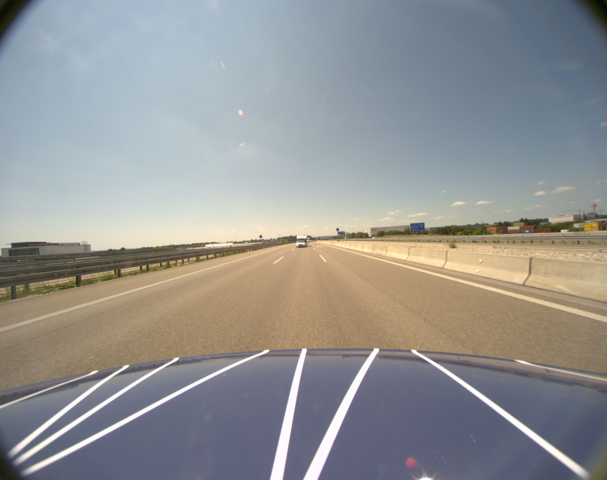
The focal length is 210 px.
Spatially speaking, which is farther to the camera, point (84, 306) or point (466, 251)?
point (466, 251)

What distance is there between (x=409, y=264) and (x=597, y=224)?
12345 centimetres

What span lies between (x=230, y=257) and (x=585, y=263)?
2346 centimetres

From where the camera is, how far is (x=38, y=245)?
76346mm

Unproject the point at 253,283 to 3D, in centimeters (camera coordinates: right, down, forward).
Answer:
(-203, 161, 851)

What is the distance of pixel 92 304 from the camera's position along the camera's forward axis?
6.27m

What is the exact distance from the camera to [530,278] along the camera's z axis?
5846 mm

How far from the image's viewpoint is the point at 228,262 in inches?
690

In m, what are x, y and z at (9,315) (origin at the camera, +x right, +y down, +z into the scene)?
(-7.74, 1.92, 5.60)

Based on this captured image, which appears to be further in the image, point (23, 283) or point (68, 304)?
point (23, 283)

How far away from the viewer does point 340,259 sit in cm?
1643

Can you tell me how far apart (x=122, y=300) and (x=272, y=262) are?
9793mm

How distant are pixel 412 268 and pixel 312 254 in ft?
41.4

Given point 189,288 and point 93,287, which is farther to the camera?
point 93,287

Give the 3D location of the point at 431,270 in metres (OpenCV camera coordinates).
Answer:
(5.94, 1.30, 9.98)

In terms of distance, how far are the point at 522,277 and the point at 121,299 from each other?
1207 cm

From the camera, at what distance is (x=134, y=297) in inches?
276

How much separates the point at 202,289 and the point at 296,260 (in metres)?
9.82

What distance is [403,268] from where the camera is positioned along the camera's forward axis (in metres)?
10.6

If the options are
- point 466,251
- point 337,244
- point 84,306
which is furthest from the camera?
point 337,244

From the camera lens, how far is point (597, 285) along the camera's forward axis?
451cm

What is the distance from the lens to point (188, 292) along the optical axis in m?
7.29

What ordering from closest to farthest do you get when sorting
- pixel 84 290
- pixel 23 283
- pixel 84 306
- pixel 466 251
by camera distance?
pixel 84 306, pixel 23 283, pixel 84 290, pixel 466 251
